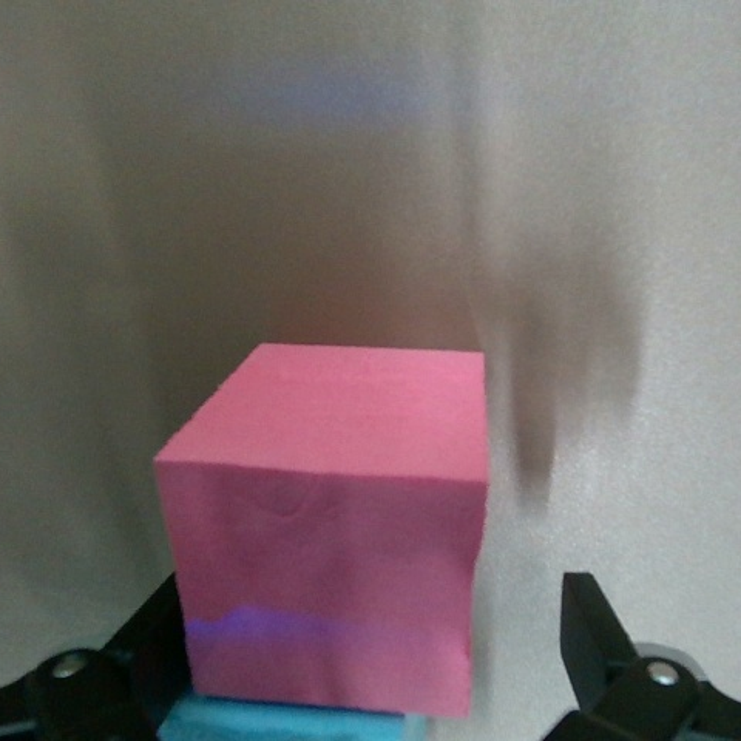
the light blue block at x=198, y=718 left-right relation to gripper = left
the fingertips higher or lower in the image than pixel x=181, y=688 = higher
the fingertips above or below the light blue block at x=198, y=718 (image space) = above
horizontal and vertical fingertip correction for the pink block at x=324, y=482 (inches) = 0 to the left, 2 up
